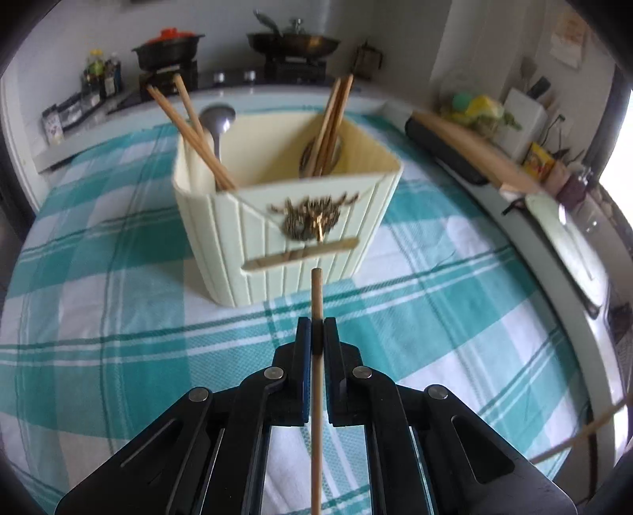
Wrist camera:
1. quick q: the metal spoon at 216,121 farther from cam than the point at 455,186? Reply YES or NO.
NO
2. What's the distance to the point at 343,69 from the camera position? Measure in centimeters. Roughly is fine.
~89 cm
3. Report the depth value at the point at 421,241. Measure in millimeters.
~297 mm
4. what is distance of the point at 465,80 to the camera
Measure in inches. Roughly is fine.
~22 in
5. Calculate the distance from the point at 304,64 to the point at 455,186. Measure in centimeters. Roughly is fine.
~62 cm
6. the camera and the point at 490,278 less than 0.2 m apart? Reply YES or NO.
NO
